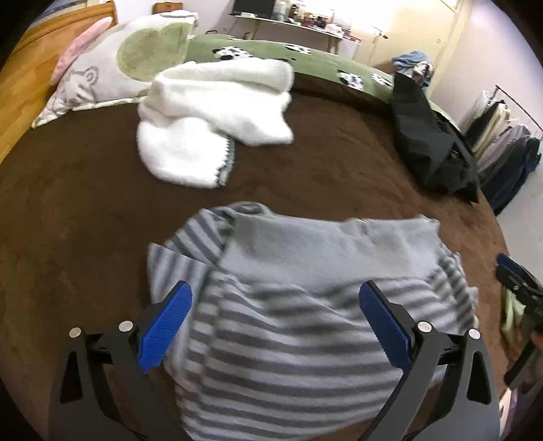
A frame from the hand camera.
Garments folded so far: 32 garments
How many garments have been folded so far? 32 garments
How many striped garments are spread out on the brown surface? There is one striped garment.
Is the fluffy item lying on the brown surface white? Yes, it is white.
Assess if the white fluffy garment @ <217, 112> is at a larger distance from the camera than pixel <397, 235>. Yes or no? Yes
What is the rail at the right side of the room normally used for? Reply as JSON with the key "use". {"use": "hanging clothes"}
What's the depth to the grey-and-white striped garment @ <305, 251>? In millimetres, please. Approximately 218 millimetres
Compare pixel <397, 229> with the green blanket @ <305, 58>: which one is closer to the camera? Pixel <397, 229>
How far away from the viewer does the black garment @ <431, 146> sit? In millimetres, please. Approximately 400 millimetres
